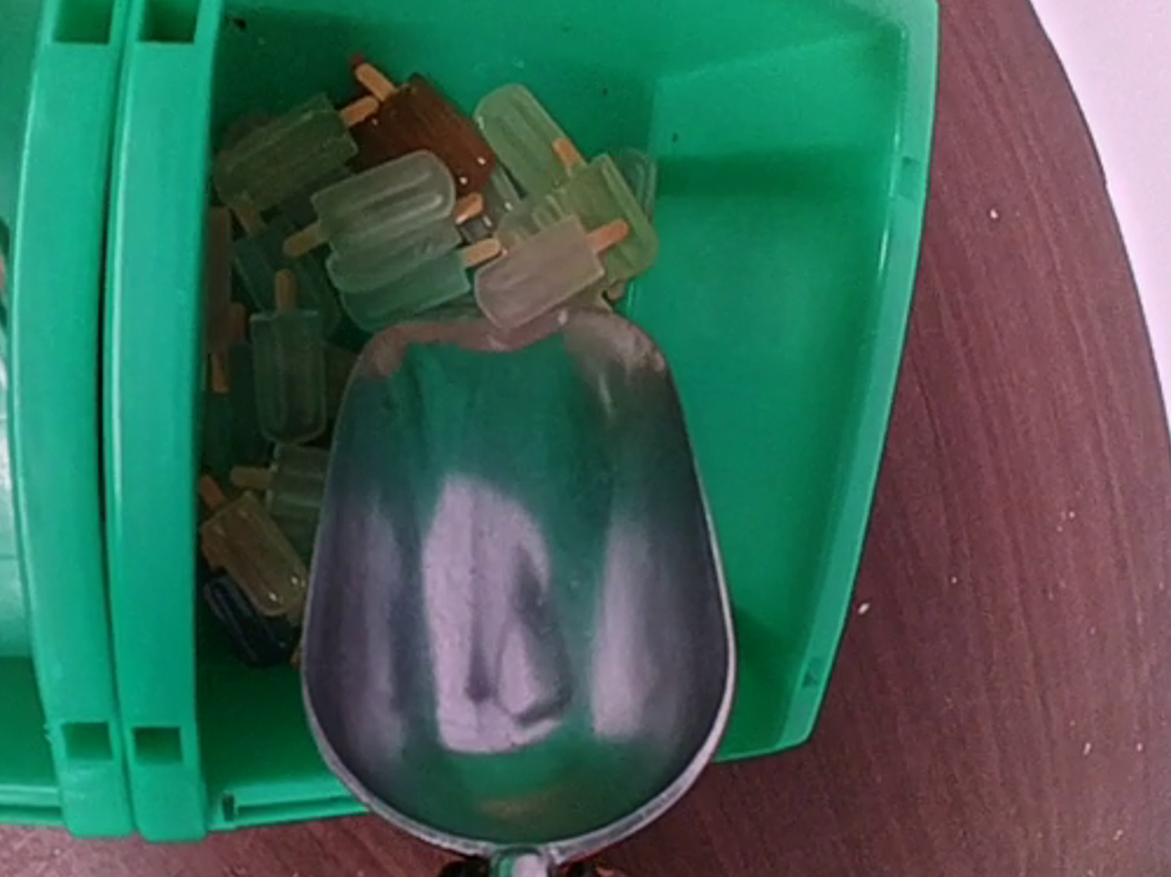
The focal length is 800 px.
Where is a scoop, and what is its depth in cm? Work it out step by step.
Position in the image: (520, 639)
Endpoints: (305, 671), (732, 671)
Size in pixels = 732 - 305 = 427 px
Physical size ~ 5.6 cm
Depth = focal length * physical size / size in pixels = 800 * 5.6 / 427 = 10.5 cm
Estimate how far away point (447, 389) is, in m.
0.116
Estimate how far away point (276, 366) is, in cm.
15.9
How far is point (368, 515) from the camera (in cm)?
10.8
